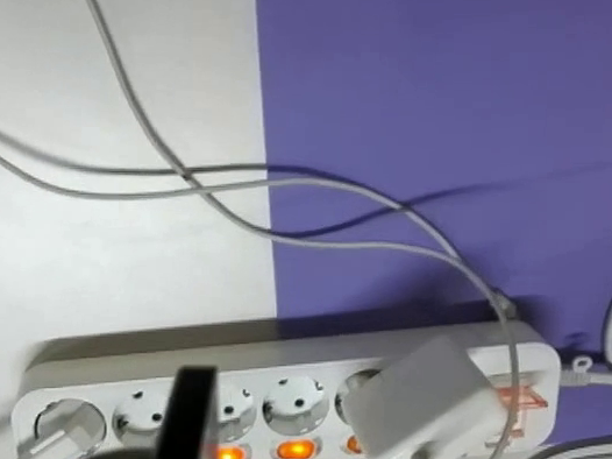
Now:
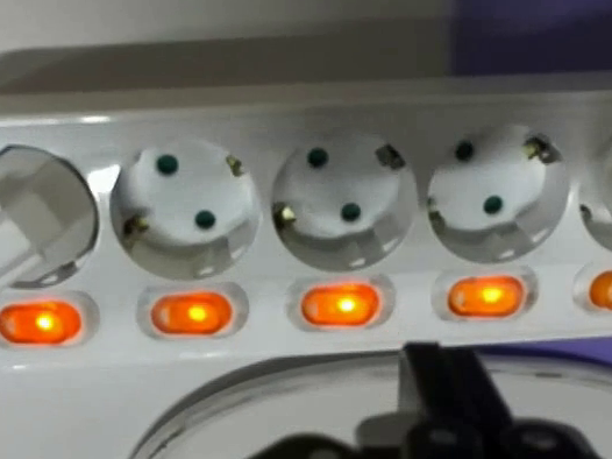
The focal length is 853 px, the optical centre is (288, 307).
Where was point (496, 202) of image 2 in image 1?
[300, 401]
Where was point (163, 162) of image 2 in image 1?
[136, 394]
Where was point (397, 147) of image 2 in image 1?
[246, 388]
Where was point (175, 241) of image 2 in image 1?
[142, 428]
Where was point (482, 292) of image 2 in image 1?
[293, 448]
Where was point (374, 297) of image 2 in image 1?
[240, 453]
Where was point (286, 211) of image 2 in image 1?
hidden
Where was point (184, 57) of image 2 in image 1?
[144, 336]
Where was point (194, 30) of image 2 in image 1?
[149, 324]
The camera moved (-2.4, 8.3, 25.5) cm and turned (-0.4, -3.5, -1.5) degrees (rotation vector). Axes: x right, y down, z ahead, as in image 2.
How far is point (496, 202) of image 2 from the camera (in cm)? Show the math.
Match in image 1: (300, 401)
Lens distortion: small
With the camera's turn undone = (300, 401) rotated by (0.4, 3.5, 1.5) degrees = (350, 396)
Parallax in y = 396 − 202 = 194 px
Pixels from centre = 396 − 307 = 89 px
Depth = (focal length × move down − pixels from centre × move ahead) / parallax = (853 × 8.3 − 89 × 25.5) / 194 = (7079.9 − 2269.5) / 194 = 4810.4 / 194 = 24.8 cm
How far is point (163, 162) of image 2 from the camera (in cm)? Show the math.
Match in image 1: (136, 394)
Lens distortion: small
With the camera's turn undone = (136, 394) rotated by (0.4, 3.5, 1.5) degrees = (187, 384)
Parallax in y = 384 − 162 = 222 px
Pixels from centre = 384 − 307 = 77 px
Depth = (focal length × move down − pixels from centre × move ahead) / parallax = (853 × 8.3 − 77 × 25.5) / 222 = (7079.9 − 1963.5) / 222 = 5116.4 / 222 = 23.0 cm
